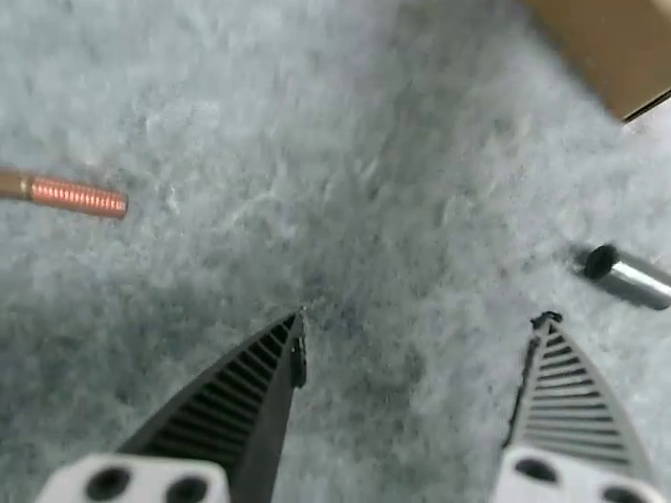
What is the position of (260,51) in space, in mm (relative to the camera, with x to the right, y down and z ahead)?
(-32, -83, 198)

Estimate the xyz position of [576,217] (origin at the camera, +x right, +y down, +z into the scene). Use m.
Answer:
(0.111, -0.015, 0.221)

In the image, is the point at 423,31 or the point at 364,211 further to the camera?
the point at 423,31

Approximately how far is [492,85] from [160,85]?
15.1cm

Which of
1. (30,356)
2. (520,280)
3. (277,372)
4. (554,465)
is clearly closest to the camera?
(554,465)

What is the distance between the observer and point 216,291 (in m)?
0.166

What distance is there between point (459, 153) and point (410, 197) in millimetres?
35

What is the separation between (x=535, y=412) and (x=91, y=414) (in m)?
0.127

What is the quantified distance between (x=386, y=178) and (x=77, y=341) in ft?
0.419

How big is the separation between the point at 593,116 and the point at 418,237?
4.95 inches

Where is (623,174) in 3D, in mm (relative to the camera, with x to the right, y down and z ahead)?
(143, -38, 237)

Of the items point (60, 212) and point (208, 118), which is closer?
point (60, 212)

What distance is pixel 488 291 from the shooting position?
7.74 inches

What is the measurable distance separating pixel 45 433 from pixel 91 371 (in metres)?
0.021

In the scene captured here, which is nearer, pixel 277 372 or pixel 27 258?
pixel 277 372

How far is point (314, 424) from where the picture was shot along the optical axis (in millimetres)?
163

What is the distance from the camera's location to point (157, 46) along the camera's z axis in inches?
7.31

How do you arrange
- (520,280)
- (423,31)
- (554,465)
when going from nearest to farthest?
(554,465) < (520,280) < (423,31)

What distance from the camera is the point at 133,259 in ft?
0.529

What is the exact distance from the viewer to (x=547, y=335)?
0.112m

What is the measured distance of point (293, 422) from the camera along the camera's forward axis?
16.1cm

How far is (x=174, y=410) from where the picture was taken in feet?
0.294

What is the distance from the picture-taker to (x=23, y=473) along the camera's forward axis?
13.7 centimetres
